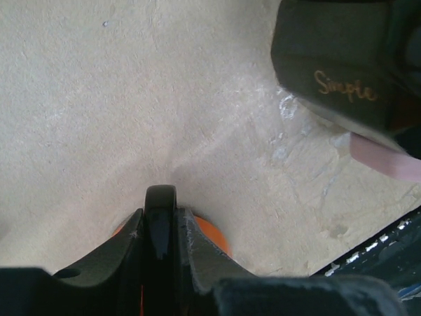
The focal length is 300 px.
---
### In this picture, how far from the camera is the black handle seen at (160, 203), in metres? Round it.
~0.14 meters.

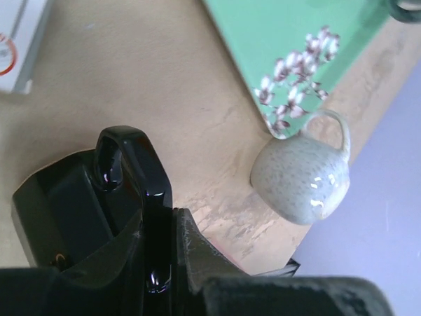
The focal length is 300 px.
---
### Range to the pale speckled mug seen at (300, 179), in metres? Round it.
~0.31 meters.

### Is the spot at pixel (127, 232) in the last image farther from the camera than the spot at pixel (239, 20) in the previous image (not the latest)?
No.

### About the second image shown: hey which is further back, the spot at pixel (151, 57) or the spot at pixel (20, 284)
The spot at pixel (151, 57).

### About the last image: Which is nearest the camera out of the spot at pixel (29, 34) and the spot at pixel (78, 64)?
The spot at pixel (29, 34).

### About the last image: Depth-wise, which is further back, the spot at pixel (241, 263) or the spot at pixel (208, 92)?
The spot at pixel (241, 263).

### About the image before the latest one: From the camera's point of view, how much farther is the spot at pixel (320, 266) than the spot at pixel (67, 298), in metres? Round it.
~0.21 meters.

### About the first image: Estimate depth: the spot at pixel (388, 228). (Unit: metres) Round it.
~0.23 meters.

